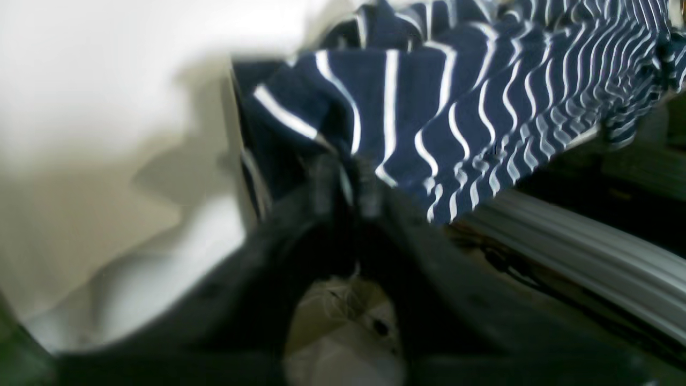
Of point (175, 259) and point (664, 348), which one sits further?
point (664, 348)

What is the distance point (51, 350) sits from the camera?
16.1 centimetres

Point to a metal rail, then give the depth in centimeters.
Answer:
[579, 257], 35.8 centimeters

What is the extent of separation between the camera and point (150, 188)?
0.153 metres

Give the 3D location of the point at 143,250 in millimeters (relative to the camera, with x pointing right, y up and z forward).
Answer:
(-116, -31, 164)

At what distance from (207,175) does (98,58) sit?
69 mm

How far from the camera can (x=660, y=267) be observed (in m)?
0.314

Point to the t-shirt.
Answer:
(455,107)

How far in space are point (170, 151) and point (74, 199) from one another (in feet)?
0.160

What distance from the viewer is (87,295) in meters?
0.160

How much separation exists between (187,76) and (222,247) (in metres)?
0.102

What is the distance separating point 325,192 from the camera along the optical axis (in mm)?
90

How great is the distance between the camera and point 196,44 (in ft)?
0.459

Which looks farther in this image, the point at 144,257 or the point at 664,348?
the point at 664,348

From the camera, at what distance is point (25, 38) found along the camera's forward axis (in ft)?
0.366

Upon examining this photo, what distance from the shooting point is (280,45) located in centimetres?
15.7

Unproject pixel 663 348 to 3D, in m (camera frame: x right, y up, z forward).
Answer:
(0.349, -0.169, 0.313)

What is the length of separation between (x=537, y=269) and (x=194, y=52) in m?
0.465
